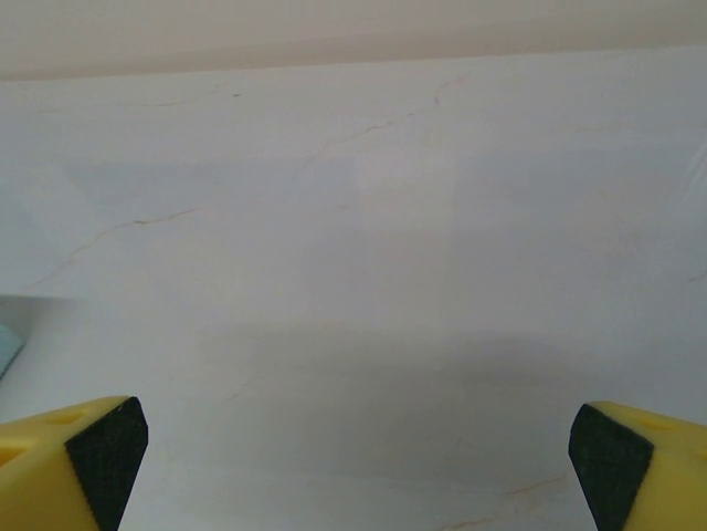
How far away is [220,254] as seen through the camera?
277 mm

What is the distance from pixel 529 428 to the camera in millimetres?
186

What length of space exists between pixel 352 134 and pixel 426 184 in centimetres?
8.7

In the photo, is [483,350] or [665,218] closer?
[483,350]

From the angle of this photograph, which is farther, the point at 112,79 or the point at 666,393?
the point at 112,79

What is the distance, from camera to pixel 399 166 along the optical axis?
31.5 centimetres

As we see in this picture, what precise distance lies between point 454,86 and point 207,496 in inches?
13.95

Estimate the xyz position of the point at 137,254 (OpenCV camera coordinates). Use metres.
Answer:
(-0.142, -0.007, 0.286)

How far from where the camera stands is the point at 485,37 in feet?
1.36

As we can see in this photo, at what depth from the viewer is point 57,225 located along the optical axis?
1.040 ft

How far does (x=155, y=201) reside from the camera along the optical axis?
32.1 centimetres

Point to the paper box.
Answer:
[7,350]

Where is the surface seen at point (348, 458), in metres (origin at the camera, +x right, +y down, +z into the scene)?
(-0.001, 0.083, 0.187)

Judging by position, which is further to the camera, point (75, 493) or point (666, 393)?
point (666, 393)

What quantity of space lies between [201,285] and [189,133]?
182 millimetres

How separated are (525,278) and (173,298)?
0.20 m

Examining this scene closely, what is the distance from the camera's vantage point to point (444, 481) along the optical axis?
0.579 feet

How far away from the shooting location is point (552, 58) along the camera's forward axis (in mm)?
392
